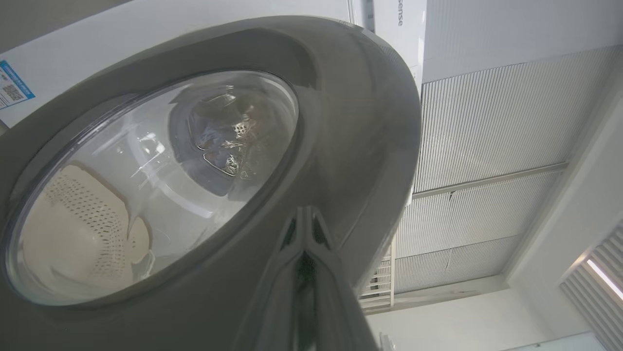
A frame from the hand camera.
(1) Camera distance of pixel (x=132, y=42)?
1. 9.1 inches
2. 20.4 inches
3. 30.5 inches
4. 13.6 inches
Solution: 4
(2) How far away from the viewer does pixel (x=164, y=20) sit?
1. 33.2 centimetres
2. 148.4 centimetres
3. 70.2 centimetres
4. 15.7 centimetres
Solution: 1
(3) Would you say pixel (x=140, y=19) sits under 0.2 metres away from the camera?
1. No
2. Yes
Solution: 1
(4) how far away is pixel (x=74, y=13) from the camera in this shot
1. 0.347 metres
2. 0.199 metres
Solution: 1
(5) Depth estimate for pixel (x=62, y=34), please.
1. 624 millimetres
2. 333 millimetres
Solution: 2
